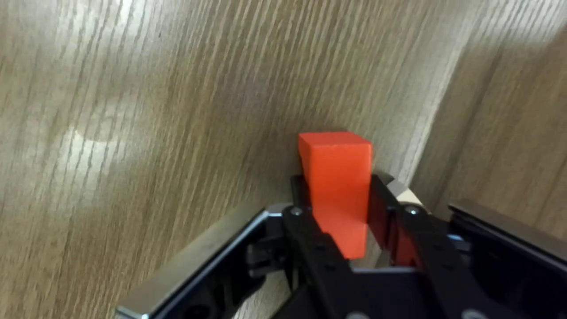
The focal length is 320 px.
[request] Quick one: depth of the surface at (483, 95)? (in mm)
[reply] Relative to the camera, the surface at (483, 95) sits at a depth of 188 millimeters.
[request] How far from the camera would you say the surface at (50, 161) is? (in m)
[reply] From where the picture was taken, the surface at (50, 161) is about 0.160 meters away.
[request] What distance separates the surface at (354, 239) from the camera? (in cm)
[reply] The range from the camera to the surface at (354, 239) is 16.4 centimeters.
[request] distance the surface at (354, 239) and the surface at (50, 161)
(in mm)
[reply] The vector from the surface at (354, 239) to the surface at (50, 161) has a length of 155 millimeters.
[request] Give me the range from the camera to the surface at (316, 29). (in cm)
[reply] Relative to the camera, the surface at (316, 29) sits at a depth of 16.4 centimeters.
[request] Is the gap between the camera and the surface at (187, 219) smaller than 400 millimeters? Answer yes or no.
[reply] Yes
